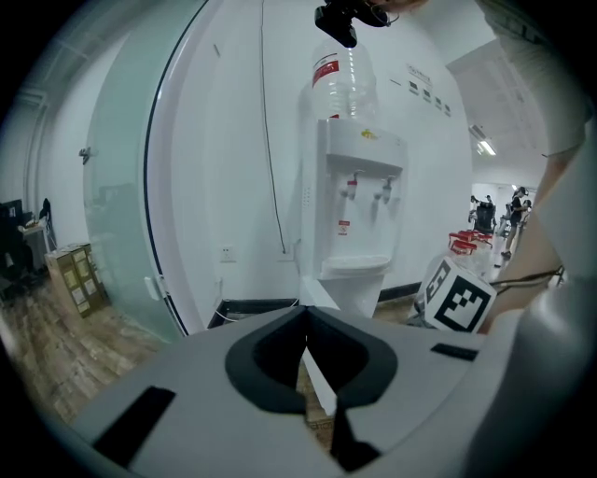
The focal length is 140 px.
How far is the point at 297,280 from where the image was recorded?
0.717 m

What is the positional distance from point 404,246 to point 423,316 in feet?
2.540

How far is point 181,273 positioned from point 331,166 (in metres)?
0.593

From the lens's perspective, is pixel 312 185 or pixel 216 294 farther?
pixel 216 294

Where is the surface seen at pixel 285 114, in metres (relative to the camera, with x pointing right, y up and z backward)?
(-0.062, 0.545, -0.499)

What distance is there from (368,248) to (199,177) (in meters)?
0.714

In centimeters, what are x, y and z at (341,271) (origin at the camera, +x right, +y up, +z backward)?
(11.8, -9.3, -38.3)

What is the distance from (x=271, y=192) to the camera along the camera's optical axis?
58.5 cm

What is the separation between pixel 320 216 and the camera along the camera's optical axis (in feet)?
1.181

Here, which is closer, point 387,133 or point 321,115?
point 387,133

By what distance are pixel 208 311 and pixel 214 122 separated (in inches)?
34.01

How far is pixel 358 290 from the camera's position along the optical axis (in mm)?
492

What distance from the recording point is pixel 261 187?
22.62 inches

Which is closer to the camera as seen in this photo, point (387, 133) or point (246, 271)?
point (387, 133)

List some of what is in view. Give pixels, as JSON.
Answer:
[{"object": "inverted bottle", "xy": [342, 80]}]

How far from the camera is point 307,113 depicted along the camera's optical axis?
1.653 ft

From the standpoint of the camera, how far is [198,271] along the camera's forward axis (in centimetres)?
50.8

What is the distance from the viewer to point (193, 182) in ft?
1.520
